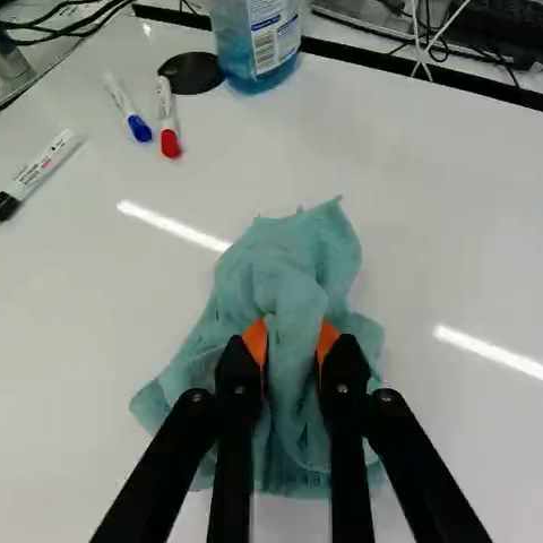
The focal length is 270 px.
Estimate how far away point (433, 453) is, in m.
0.099
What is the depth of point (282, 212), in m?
0.259
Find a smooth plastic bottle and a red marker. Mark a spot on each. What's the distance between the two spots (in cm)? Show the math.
Smooth plastic bottle: at (257, 31), depth ≈ 27.1 cm
Red marker: at (169, 127), depth ≈ 28.8 cm
Offset in the image plane ≈ 13.2 cm
Depth offset = 28.8 - 27.1 = 1.7 cm
Distance = √(offset in the image plane² + depth offset²) = √(13.2² + 1.7²) = 13.3 cm
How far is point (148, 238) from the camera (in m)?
0.245
